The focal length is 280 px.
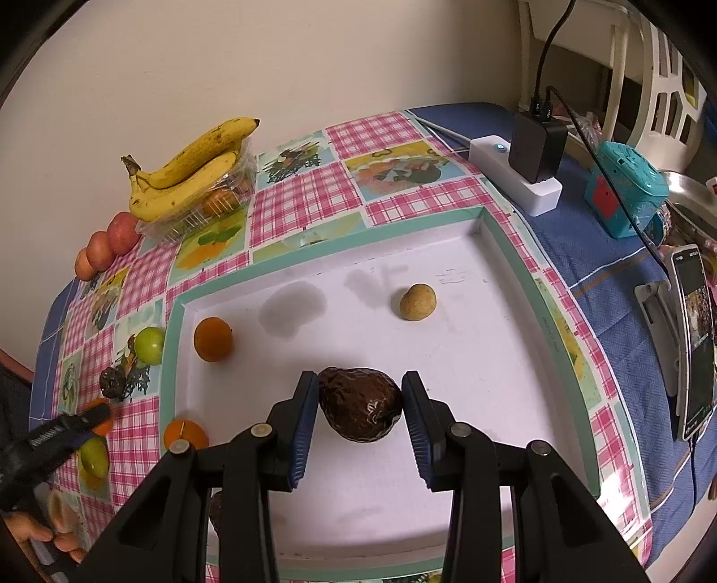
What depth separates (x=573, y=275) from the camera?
18.0 centimetres

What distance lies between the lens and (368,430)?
0.342 ft

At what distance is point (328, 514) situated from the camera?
0.140 meters

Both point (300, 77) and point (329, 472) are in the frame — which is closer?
point (329, 472)

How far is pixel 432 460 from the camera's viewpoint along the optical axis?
0.223ft

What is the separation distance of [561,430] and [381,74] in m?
0.498

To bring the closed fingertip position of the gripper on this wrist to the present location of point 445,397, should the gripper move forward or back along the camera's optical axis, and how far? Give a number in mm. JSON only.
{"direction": "forward", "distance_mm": 33}

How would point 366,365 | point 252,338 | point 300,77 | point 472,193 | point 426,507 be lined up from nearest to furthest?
point 426,507 → point 366,365 → point 252,338 → point 472,193 → point 300,77

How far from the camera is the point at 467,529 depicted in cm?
4.0

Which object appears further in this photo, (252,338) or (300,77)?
(300,77)

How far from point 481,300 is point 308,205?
0.195 metres

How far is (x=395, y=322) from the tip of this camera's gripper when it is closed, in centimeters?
7.4

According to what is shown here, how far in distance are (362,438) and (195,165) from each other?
1.218ft

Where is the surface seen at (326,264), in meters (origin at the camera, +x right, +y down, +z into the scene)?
(-0.025, -0.036, 0.223)

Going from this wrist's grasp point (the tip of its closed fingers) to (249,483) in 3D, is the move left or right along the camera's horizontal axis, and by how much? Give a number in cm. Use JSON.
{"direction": "left", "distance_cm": 2.7}

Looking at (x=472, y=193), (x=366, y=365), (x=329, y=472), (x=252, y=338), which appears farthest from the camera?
(x=472, y=193)

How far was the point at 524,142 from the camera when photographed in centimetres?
18.3

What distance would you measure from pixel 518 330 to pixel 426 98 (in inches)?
16.69

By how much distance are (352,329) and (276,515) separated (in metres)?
0.147

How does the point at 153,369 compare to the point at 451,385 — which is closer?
the point at 451,385

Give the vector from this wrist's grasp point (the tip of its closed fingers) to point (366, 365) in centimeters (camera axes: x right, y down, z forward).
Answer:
(0.5, 0.2, 5.4)

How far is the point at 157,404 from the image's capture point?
0.674ft

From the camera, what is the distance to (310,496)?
0.147 meters

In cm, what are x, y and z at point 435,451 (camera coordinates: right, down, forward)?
(2.3, 4.1, 6.9)

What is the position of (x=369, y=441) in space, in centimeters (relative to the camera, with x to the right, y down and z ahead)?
(0.5, 5.8, 11.0)

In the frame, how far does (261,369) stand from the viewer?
0.198m

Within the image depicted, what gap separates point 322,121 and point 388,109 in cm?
11.3
